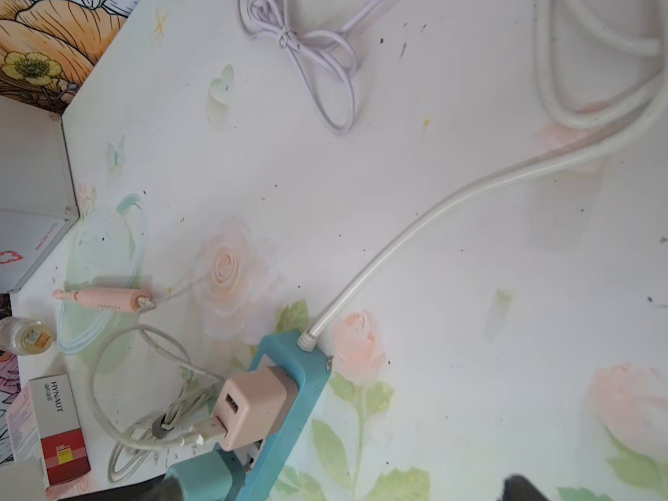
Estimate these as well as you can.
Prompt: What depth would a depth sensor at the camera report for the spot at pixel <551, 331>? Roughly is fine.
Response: 8 inches

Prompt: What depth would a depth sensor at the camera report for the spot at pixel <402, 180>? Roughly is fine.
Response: 10 inches

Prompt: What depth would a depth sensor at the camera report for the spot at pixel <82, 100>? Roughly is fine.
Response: 21 inches

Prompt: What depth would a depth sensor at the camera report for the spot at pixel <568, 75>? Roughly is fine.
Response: 8 inches

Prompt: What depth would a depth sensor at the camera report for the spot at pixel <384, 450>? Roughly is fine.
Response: 10 inches

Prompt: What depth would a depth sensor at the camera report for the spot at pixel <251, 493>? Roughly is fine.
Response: 11 inches

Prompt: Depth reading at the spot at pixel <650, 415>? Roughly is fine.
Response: 7 inches

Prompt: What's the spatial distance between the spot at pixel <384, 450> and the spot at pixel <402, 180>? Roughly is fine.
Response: 7 inches

